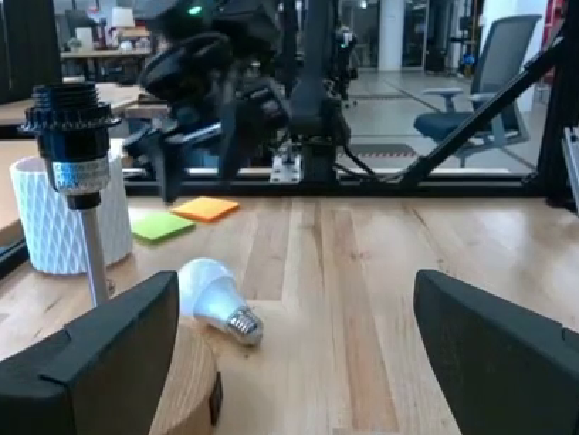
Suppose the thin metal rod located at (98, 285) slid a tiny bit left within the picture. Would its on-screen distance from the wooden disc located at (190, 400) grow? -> yes
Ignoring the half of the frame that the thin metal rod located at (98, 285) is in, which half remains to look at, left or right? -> right
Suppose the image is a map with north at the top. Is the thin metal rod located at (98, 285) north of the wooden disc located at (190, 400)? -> yes
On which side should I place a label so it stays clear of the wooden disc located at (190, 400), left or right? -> right
